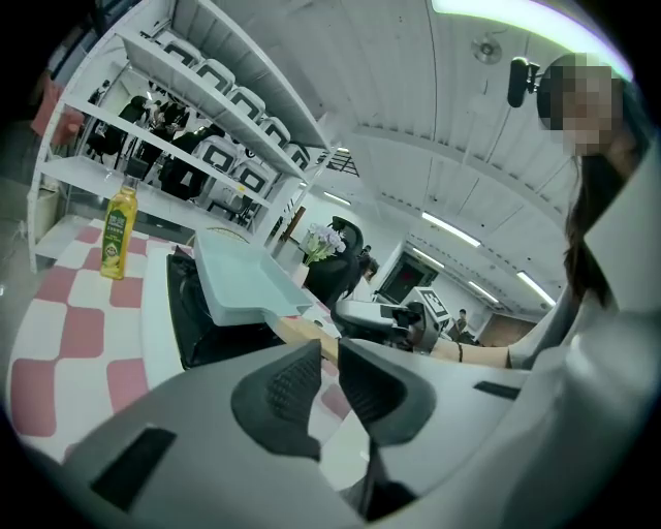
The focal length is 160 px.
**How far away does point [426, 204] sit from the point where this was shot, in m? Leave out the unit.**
2.86

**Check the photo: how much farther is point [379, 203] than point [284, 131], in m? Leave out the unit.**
2.82

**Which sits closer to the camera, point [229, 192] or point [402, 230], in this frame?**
point [229, 192]

